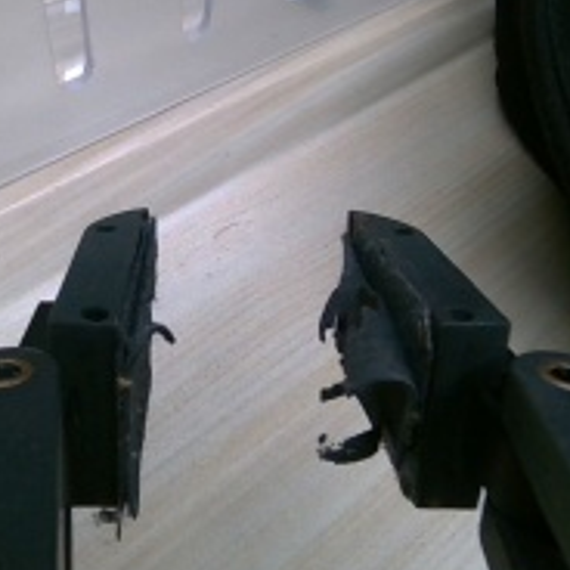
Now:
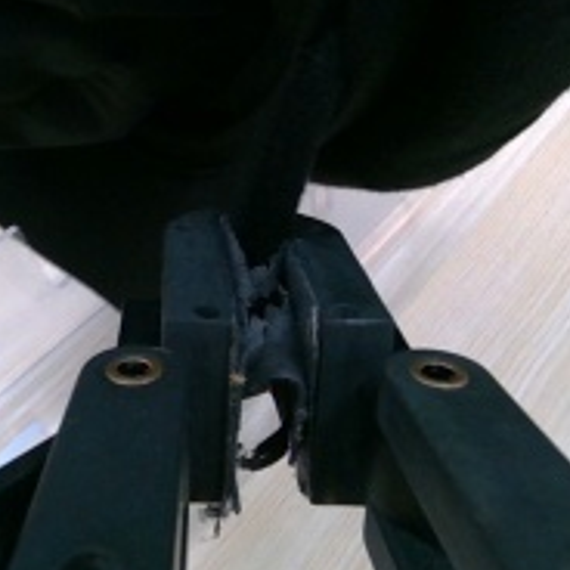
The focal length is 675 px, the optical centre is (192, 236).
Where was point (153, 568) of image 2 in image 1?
on the gripper
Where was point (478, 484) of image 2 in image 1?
on the gripper
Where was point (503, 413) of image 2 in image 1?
on the gripper
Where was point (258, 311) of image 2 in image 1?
on the gripper
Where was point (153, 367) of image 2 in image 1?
on the gripper
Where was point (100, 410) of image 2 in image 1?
on the gripper
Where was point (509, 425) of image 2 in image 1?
on the gripper
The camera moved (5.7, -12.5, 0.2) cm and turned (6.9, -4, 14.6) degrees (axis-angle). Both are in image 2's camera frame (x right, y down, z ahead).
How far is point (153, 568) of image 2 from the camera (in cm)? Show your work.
Same point in image 1: it moves with the camera, so can't triangulate
Depth by eye: about 4.9 cm
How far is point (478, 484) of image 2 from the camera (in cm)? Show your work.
Same point in image 1: it moves with the camera, so can't triangulate
Depth by eye: about 5.7 cm
